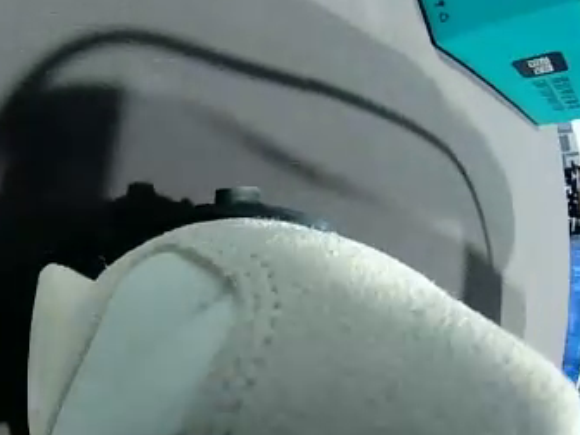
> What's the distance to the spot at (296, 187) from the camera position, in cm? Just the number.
16.2
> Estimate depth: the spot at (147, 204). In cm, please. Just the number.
12.1
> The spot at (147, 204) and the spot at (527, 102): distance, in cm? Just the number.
46.8
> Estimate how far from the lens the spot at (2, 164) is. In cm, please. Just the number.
9.0
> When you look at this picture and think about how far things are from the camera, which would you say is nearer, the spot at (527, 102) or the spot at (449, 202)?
spot at (449, 202)
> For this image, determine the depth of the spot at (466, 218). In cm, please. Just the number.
26.8
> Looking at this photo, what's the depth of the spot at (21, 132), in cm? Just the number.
9.5
